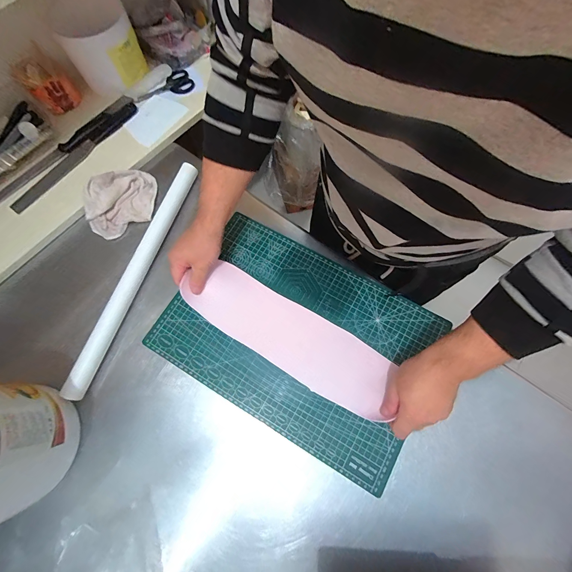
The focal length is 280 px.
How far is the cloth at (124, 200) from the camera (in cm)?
54.8
